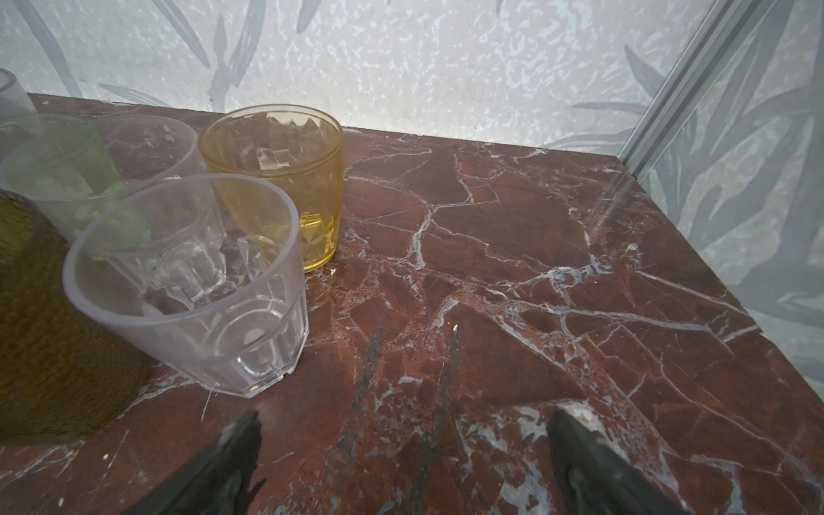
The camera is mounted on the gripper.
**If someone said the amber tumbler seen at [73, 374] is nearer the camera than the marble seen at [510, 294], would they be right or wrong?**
right

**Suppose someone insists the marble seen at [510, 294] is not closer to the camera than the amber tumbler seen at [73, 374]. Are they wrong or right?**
right

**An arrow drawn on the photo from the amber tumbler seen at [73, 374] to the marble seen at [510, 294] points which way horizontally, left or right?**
right

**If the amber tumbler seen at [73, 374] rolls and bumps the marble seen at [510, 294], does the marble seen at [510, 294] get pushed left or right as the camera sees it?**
right

